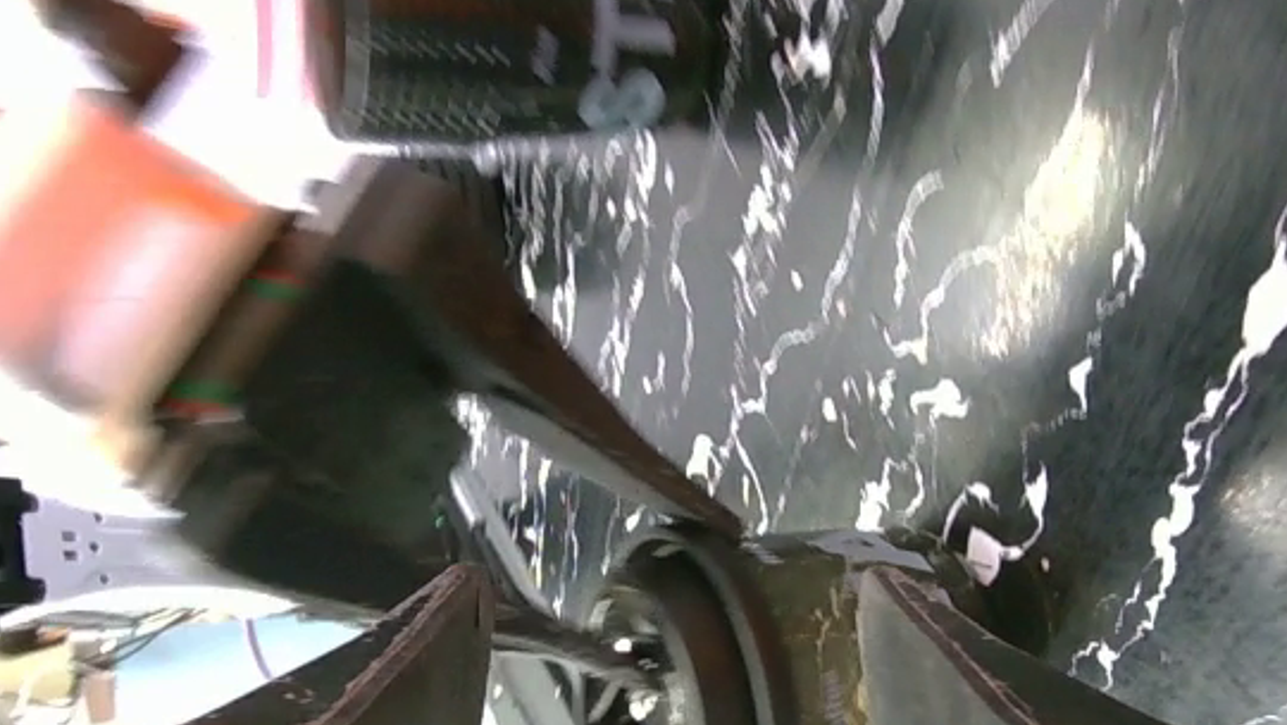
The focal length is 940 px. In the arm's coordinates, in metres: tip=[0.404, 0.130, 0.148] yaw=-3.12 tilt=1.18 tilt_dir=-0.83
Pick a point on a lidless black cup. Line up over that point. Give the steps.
Lidless black cup: pixel (468, 20)
Going straight down, the gripper lands at: (1171, 506)
Offset right in the picture ≈ -0.179 m
Offset up in the picture ≈ 0.147 m
Picture right, in the arm's axes = (cos(yaw), sin(yaw)) = (cos(-3.12), sin(-3.12)) = (-1.000, -0.022)
Picture up, in the arm's axes = (-sin(yaw), cos(yaw)) = (0.022, -1.000)
Move = offset right × picture right + offset up × picture up = -0.179 × (-1.000, -0.022) + 0.147 × (0.022, -1.000) = (0.182, -0.143) m
Goal = tip + move = (0.404, 0.130) + (0.182, -0.143) = (0.586, -0.013) m
Length of the move = √(0.182² + (-0.143)²) = 0.231 m
Already lined up (within 0.02 m)? 0.231 ≥ 0.02, so no
